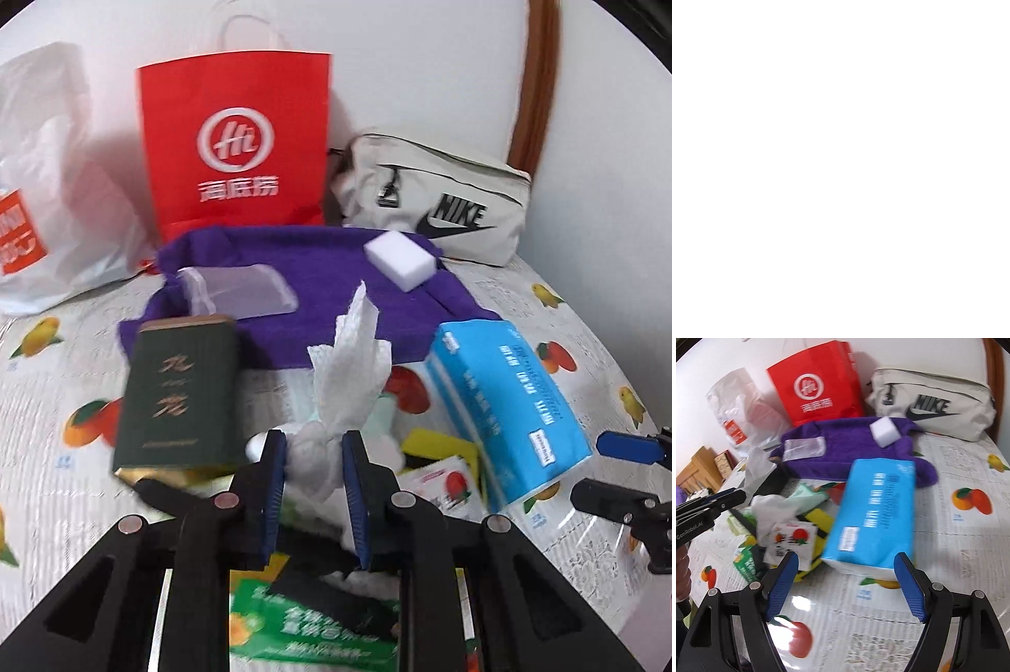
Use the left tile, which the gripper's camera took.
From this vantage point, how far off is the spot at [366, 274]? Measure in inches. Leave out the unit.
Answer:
15.4
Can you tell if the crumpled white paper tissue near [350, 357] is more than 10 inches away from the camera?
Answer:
Nope.
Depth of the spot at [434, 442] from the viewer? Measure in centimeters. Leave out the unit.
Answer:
21.2
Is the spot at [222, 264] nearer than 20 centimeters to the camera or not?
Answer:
Nope.
